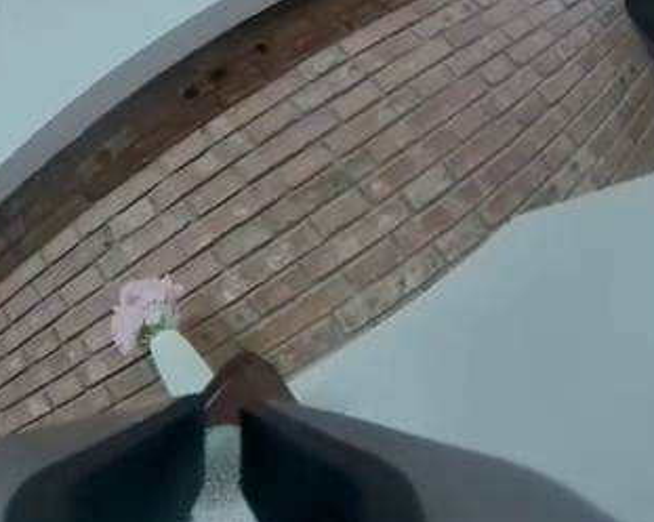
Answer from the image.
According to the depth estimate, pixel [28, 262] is 52.5 centimetres from the camera.
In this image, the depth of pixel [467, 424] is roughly 25.4 centimetres.
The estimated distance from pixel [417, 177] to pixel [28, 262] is 89.1 centimetres.
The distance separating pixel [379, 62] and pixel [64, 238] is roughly 81.6 centimetres.
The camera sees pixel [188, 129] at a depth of 59.2 centimetres.
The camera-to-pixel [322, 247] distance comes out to 61.5 centimetres.
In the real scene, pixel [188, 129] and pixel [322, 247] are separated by 37.6 centimetres, point to point.
